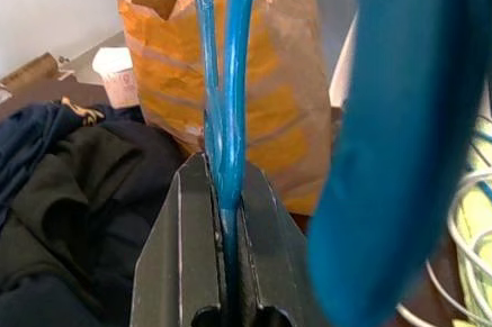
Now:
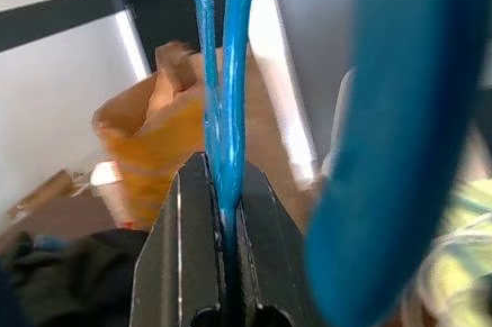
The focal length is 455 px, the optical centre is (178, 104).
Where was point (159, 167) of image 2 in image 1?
[193, 59]
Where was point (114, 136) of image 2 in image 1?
[142, 16]
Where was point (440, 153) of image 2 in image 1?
on the gripper
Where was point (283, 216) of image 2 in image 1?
on the gripper
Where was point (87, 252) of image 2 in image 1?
[97, 144]
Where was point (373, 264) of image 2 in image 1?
on the gripper
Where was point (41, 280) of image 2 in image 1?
[45, 168]
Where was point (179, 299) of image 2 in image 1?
on the gripper
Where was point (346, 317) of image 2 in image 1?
on the gripper
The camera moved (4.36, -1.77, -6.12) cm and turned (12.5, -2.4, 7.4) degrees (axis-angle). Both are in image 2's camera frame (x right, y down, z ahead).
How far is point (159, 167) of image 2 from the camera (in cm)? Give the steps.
In image 1: (193, 59)
Lens distortion: small
Corrected for the turn = (193, 59) rotated by (-12.5, 2.4, -7.4) degrees = (213, 156)
Shift in x = 213 - 159 = 54 px
Pixels from centre = 213 - 178 = 35 px
Depth = (focal length * move right - pixels from centre * move ahead) / shift = (455 * 4.36 - 35 * (-6.12)) / 54 = (1983.8 - (-214.2)) / 54 = 2198 / 54 = 40.7 cm
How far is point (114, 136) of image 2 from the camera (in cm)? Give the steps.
In image 1: (142, 16)
Lens distortion: small
Corrected for the turn = (142, 16) rotated by (-12.5, 2.4, -7.4) degrees = (157, 120)
Shift in x = 157 - 114 = 43 px
Pixels from centre = 157 - 178 = -21 px
Depth = (focal length * move right - pixels from centre * move ahead) / shift = (455 * 4.36 - (-21) * (-6.12)) / 43 = (1983.8 - 128.52) / 43 = 1855.28 / 43 = 43.1 cm
